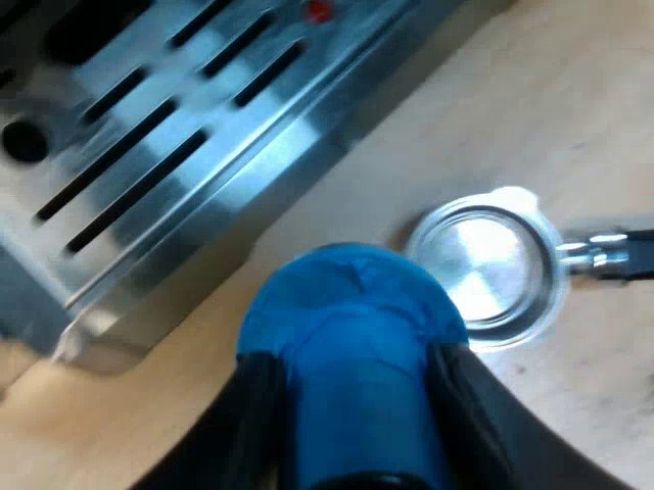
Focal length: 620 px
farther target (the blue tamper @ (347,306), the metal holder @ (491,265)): the metal holder
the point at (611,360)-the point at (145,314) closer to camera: the point at (145,314)
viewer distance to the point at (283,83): 22 centimetres
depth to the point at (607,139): 28 centimetres
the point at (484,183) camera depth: 28 centimetres
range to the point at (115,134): 22 centimetres
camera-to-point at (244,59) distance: 22 centimetres
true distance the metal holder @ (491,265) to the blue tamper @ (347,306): 15 centimetres
